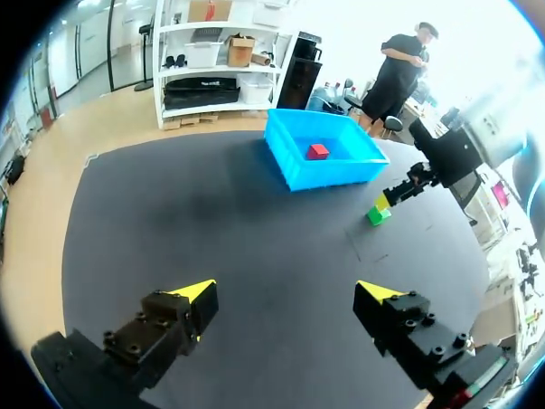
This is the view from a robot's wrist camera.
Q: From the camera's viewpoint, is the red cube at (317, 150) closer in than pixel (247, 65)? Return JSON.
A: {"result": true}
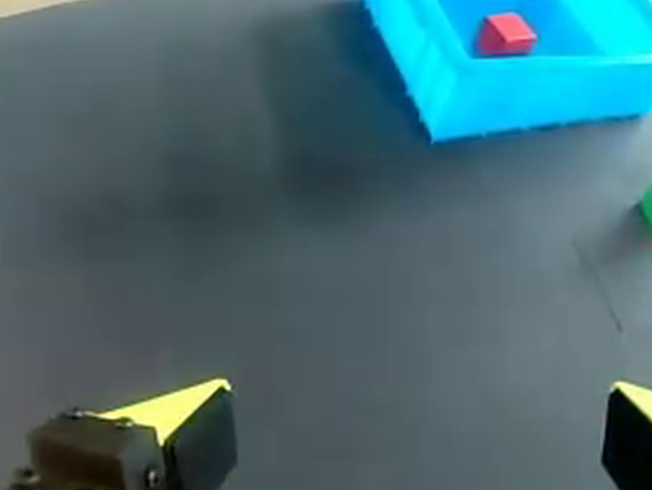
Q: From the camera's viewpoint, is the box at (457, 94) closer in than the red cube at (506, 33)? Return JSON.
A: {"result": true}
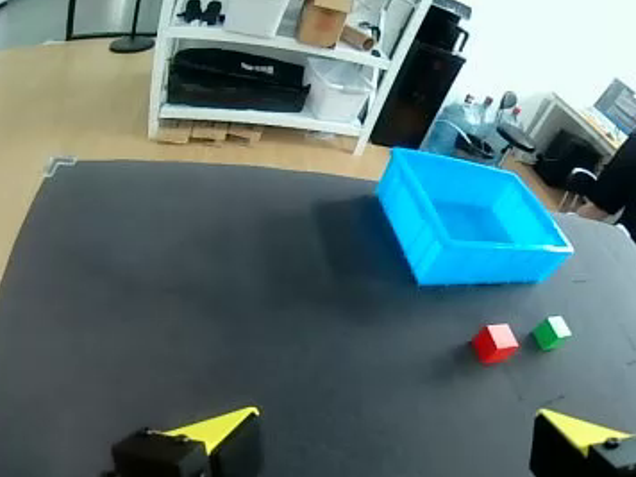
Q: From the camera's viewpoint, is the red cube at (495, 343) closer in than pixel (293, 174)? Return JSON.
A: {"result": true}
